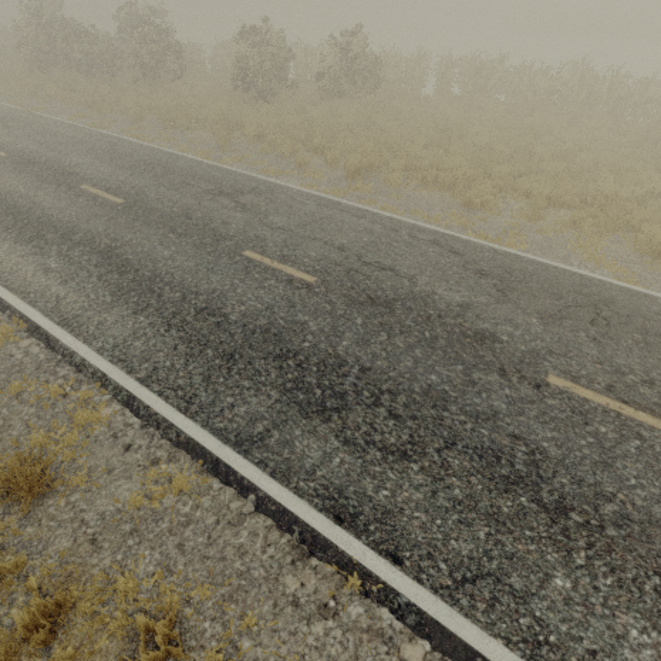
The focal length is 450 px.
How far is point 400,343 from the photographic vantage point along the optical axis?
6.93 m

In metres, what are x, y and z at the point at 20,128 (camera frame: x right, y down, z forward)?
(-11.00, -7.09, 16.03)

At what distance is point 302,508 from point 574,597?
2.68 meters

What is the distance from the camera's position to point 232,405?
5.89 metres

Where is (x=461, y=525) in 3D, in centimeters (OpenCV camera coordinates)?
(134, 203, 465)

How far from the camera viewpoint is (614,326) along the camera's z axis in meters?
7.52

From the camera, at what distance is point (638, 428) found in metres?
5.73

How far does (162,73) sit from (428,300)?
24.2 metres

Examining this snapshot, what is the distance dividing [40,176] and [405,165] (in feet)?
33.7

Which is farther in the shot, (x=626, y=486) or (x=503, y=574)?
(x=626, y=486)

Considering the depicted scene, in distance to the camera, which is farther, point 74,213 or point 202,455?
point 74,213

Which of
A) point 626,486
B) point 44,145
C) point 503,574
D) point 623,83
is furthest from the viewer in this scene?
point 623,83

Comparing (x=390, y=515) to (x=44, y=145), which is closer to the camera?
(x=390, y=515)

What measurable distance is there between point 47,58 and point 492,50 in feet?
106

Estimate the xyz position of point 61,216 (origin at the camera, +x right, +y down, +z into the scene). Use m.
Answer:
(-6.15, -2.56, 10.25)

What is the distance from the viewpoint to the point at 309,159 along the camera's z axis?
14055 mm

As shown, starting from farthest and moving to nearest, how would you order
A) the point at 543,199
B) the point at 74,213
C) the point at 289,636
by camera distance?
1. the point at 543,199
2. the point at 74,213
3. the point at 289,636

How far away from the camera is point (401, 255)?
364 inches

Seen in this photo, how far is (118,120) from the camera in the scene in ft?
59.6

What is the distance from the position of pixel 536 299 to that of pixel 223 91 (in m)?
17.9
